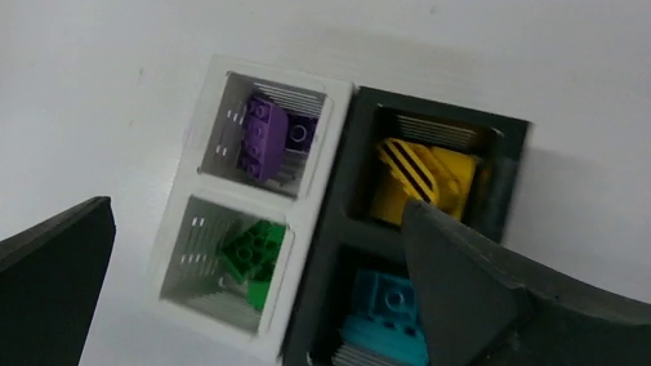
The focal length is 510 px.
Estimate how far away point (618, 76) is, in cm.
40.8
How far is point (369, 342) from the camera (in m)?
0.368
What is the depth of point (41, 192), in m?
0.544
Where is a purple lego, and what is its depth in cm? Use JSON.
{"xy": [266, 124], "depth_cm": 38.8}
